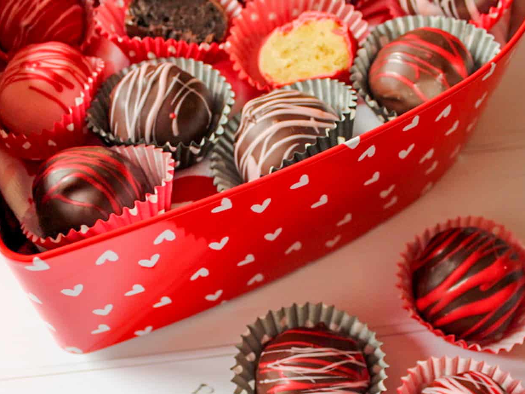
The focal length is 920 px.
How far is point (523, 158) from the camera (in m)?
0.329
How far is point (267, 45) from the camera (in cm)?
33.1
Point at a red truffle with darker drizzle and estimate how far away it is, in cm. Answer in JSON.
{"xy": [469, 283], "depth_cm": 27.7}
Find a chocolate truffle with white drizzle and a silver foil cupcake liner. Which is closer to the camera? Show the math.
Chocolate truffle with white drizzle: at (311, 378), depth ~ 26.3 cm
Silver foil cupcake liner: at (294, 322), depth ~ 29.1 cm
Depths: 26.3 < 29.1
Answer: chocolate truffle with white drizzle
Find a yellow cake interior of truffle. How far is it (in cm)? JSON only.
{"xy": [305, 52], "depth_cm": 32.5}
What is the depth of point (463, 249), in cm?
28.2
